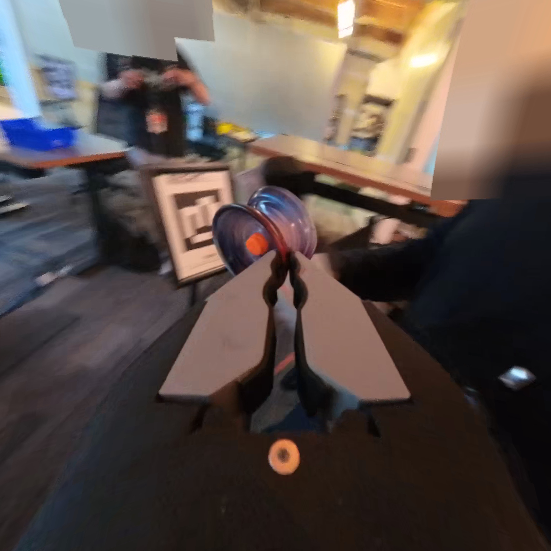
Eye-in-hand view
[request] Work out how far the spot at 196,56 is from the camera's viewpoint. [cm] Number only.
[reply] 283.0
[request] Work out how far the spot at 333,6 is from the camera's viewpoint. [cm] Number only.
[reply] 346.5
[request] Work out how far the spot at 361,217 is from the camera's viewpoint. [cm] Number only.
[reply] 382.3
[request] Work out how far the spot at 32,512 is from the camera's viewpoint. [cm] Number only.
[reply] 89.6
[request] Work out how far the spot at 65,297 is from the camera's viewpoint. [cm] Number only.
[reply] 165.6
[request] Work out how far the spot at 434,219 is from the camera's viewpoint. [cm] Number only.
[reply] 101.6
